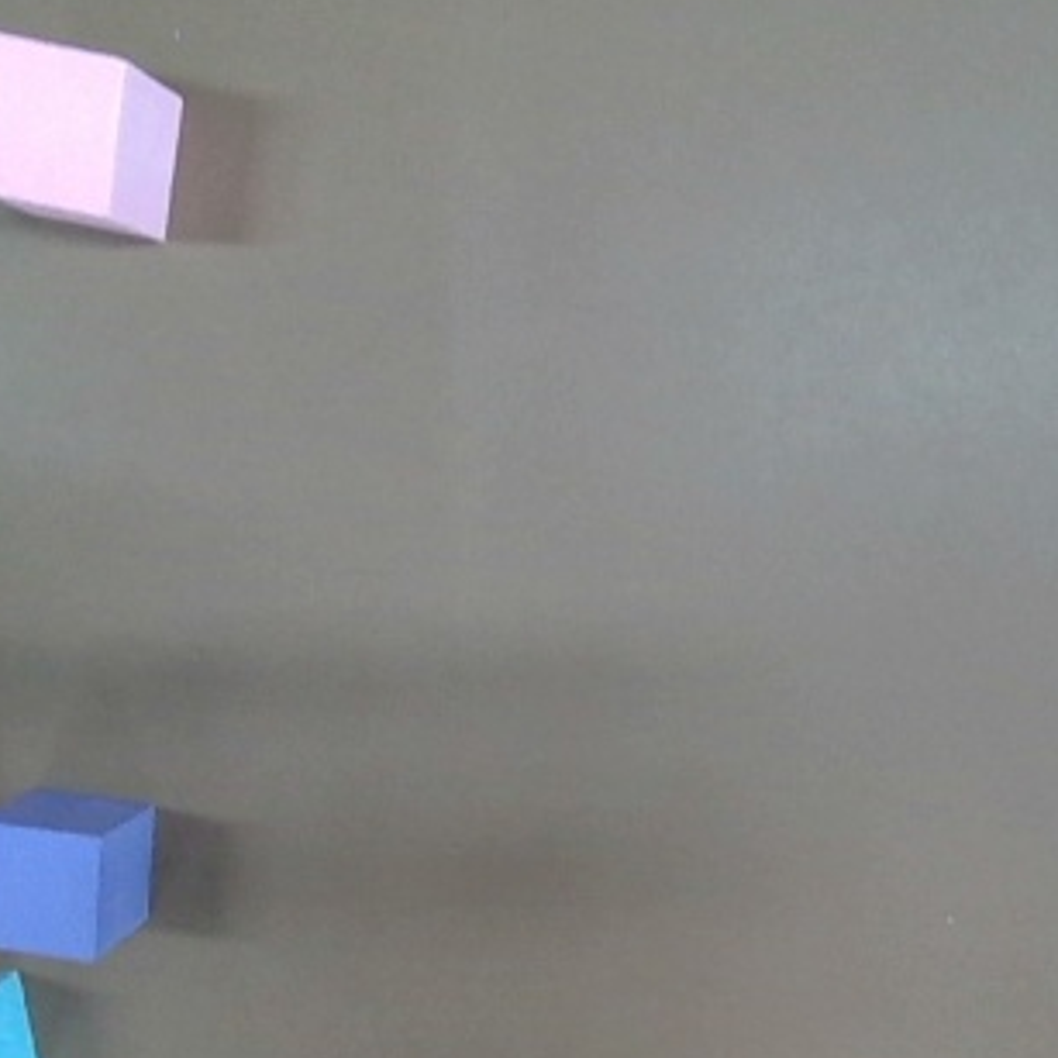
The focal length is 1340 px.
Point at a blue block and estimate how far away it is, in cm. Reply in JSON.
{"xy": [53, 856], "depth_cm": 59.4}
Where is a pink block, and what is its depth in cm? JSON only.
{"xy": [77, 132], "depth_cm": 53.5}
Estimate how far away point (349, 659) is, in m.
0.64
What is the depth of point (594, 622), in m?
0.63
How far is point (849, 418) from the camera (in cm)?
60.9
